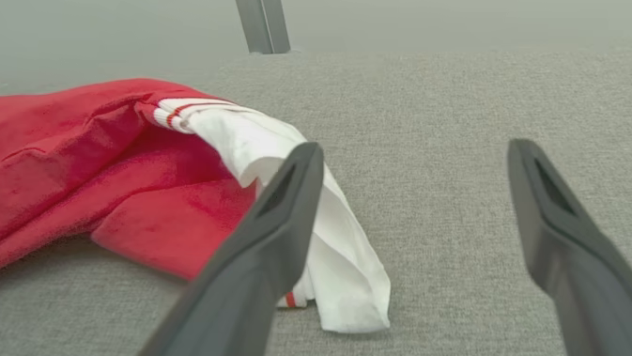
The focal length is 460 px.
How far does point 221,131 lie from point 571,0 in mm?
655

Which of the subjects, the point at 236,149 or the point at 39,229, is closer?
the point at 236,149

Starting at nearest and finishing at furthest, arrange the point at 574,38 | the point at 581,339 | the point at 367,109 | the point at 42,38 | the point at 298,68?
the point at 581,339, the point at 367,109, the point at 298,68, the point at 574,38, the point at 42,38

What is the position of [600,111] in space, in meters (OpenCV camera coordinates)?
(0.204, -0.046, 0.303)

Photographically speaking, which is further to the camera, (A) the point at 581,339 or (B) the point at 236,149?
(B) the point at 236,149

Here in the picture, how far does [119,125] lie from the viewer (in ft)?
0.811

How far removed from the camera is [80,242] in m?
0.281

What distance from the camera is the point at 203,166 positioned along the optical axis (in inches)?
9.86

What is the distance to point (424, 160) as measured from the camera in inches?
11.36

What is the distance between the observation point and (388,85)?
1.227 ft

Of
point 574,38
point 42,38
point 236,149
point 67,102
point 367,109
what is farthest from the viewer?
point 42,38

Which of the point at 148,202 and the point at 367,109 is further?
the point at 367,109

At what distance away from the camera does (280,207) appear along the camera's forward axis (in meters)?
0.093

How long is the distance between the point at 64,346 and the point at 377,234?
150 mm

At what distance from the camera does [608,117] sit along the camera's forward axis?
295 millimetres

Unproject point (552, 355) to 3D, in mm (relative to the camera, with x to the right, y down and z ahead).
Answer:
(97, 74, 187)

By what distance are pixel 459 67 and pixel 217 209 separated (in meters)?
0.256

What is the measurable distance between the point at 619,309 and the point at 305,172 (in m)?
0.063

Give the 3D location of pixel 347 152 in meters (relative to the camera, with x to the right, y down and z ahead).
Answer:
(0.021, -0.017, 0.306)

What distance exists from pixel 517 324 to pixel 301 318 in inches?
3.75

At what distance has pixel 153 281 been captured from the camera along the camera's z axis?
0.252m

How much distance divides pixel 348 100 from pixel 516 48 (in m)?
0.184

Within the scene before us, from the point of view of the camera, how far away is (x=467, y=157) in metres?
0.283
